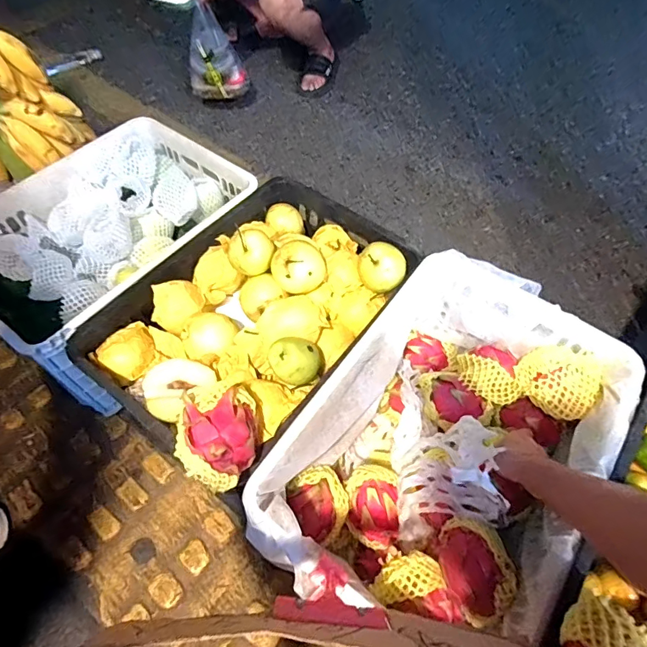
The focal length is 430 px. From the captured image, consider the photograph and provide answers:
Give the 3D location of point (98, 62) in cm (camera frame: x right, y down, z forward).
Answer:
(-97.7, -112.9, 187.1)

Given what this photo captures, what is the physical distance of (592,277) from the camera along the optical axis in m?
1.255

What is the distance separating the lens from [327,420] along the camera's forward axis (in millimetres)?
606

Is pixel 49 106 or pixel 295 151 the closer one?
pixel 49 106

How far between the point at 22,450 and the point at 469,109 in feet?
6.002

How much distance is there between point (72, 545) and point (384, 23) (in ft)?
7.840

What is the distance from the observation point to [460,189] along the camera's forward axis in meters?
1.456

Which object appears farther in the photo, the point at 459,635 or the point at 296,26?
the point at 296,26

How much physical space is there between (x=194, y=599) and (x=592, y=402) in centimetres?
70.4

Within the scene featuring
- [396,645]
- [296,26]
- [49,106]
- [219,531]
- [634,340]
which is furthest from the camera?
[296,26]

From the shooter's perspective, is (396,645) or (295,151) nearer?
(396,645)

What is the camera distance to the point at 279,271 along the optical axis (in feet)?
2.232

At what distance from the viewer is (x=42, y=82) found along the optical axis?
975 millimetres

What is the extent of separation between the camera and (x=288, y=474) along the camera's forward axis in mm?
554

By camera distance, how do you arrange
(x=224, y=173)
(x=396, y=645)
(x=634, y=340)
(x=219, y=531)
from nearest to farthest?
(x=396, y=645) < (x=219, y=531) < (x=224, y=173) < (x=634, y=340)

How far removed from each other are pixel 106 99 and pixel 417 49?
138.0cm

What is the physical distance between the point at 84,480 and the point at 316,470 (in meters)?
0.468

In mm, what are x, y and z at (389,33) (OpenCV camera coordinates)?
(310, -1369, 2036)

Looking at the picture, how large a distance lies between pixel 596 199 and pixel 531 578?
1361 mm

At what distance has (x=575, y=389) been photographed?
2.125ft

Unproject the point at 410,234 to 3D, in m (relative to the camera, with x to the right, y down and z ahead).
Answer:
(0.267, -0.275, 1.331)

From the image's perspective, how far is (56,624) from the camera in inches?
27.49

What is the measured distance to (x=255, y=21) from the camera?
185.2cm
